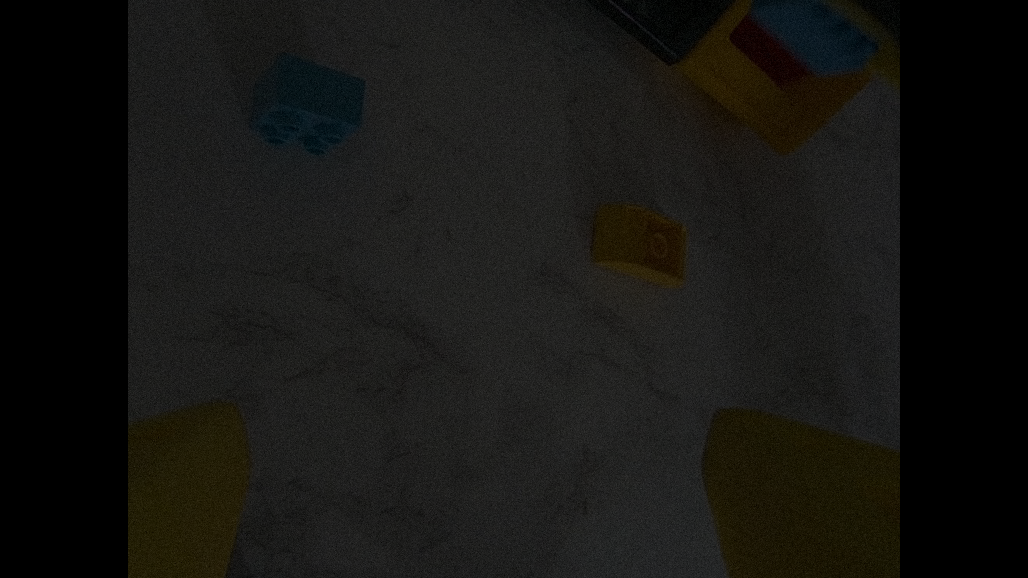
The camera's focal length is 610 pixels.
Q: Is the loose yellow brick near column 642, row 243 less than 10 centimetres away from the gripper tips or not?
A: no
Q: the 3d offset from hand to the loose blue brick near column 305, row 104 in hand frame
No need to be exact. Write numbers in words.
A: left: six centimetres / up: one centimetre / forward: thirteen centimetres
